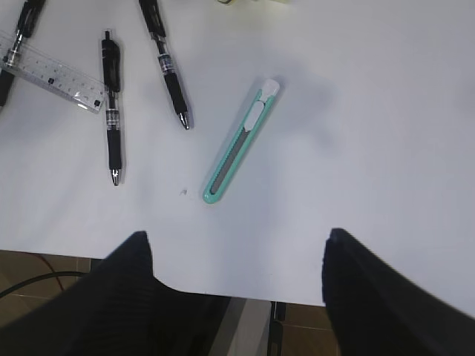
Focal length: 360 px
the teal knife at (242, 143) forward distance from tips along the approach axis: 21 cm
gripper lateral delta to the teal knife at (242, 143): 1 cm to the right
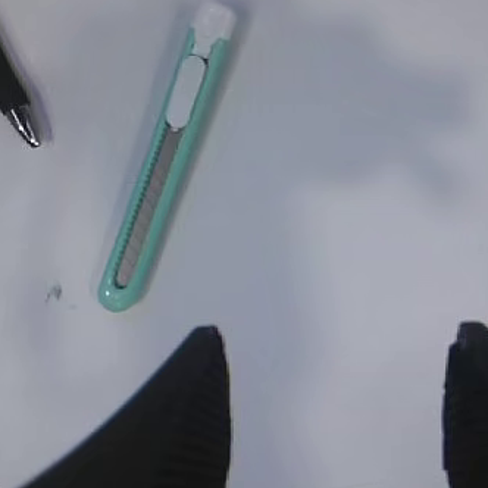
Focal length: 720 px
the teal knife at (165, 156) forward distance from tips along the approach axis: 16 cm
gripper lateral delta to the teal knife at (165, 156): 6 cm to the left
